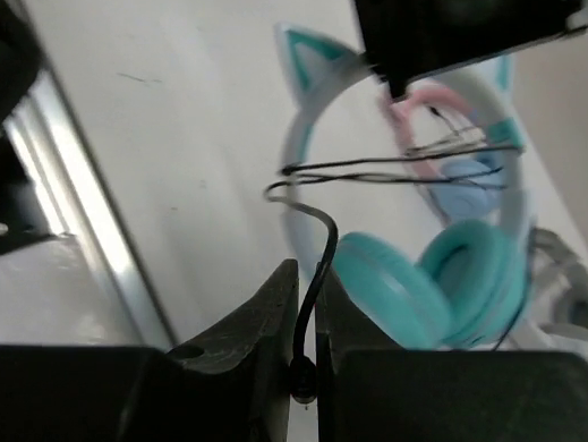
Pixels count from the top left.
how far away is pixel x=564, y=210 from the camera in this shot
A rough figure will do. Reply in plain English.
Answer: 76 centimeters from the camera.
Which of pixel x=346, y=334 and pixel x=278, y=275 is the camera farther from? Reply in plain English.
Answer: The more distant is pixel x=278, y=275.
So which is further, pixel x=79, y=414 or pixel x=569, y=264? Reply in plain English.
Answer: Pixel x=569, y=264 sits farther back.
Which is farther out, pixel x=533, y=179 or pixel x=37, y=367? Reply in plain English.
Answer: Pixel x=533, y=179.
